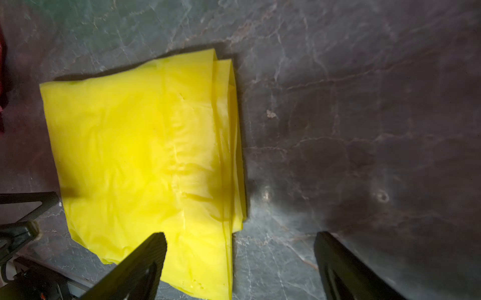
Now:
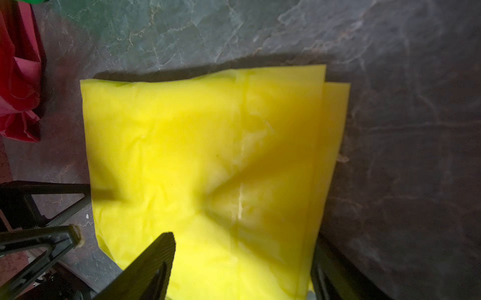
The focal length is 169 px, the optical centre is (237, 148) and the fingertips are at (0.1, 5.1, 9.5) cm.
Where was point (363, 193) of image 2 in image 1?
[286, 140]
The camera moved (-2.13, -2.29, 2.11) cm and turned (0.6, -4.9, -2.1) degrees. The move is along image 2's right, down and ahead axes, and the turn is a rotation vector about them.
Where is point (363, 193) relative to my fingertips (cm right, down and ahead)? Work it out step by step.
Same point in image 1: (286, 140)
Lens distortion: small
Without the rotation = (286, 140) rotated by (-0.6, 4.9, 2.1) degrees = (302, 144)
Parallax in x = 302 - 363 = -61 px
Pixels from centre = 302 - 237 = 65 px
Depth = (focal length * move right - pixels from centre * move ahead) / parallax = (169 * (-2.13) - 65 * 2.11) / (-61) = (-359.97 - 137.15) / (-61) = -497.12 / (-61) = 8.1 cm
Right of the camera ≈ 6.1 cm
Down from the camera ≈ 2.0 cm
Offset = (right, down, depth) - fingertips = (6.1, 2.0, 8.1) - (0.1, 5.1, 9.5) = (6.0, -3.1, -1.4) cm
Would closing now pinch that exact spot? no
